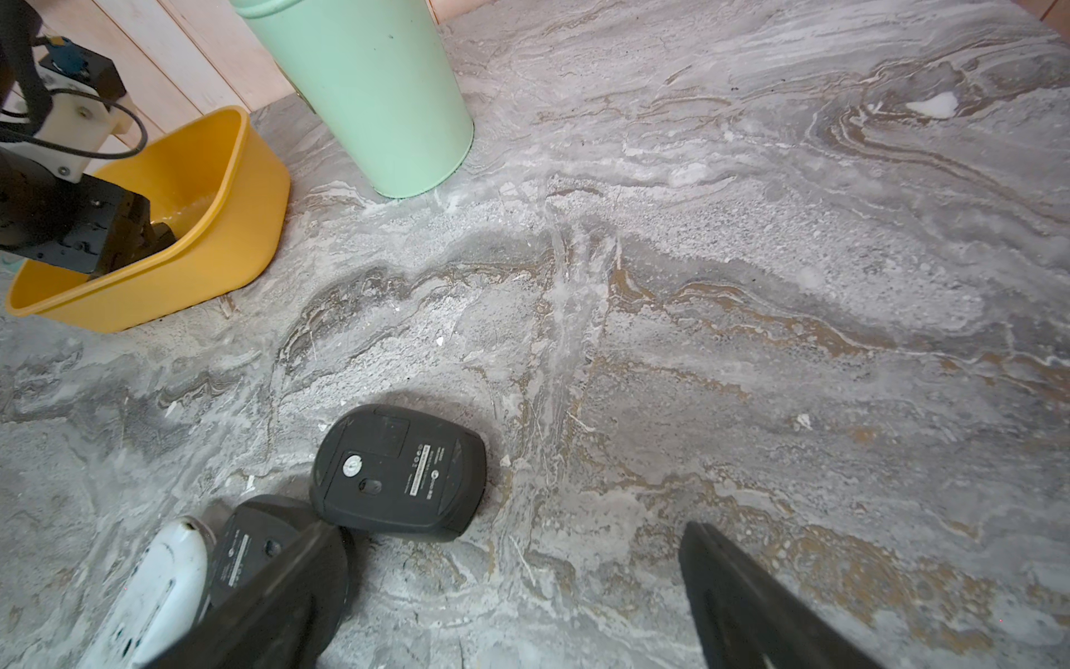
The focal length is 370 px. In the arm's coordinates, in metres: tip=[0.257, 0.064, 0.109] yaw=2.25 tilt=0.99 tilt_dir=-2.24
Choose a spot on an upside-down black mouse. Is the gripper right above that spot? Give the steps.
Upside-down black mouse: pixel (400, 471)
Going straight down, the gripper lands at: (583, 544)
Gap right in the picture ≈ -0.086 m
Gap up in the picture ≈ 0.030 m
Picture right, in the arm's axes = (cos(yaw), sin(yaw)) = (cos(2.25), sin(2.25)) = (-0.628, 0.778)
Picture up, in the arm's axes = (-sin(yaw), cos(yaw)) = (-0.778, -0.628)
Move = gap right * picture right + gap up * picture up = -0.086 * (-0.628, 0.778) + 0.030 * (-0.778, -0.628) = (0.031, -0.086) m
New position = tip + move = (0.257, 0.064) + (0.031, -0.086) = (0.288, -0.022) m
Length of the move = sqrt(0.031^2 + (-0.086)^2) = 0.091 m
Lined up (within 0.02 m)? 0.091 >= 0.02, so no
